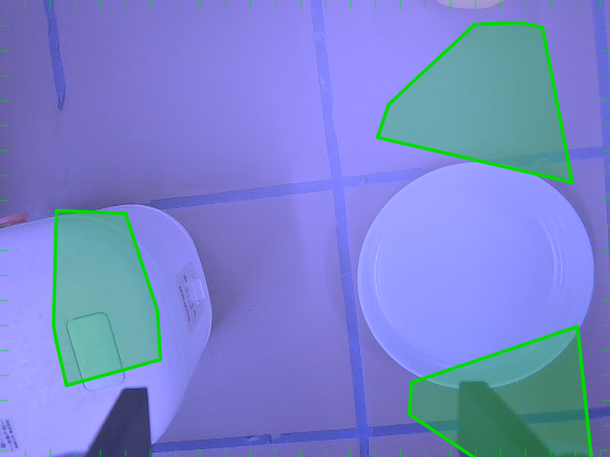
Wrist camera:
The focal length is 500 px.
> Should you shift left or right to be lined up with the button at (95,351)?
Should be left.
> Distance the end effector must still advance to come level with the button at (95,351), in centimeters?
Roughly 13.8 centimetres ahead of the tips.
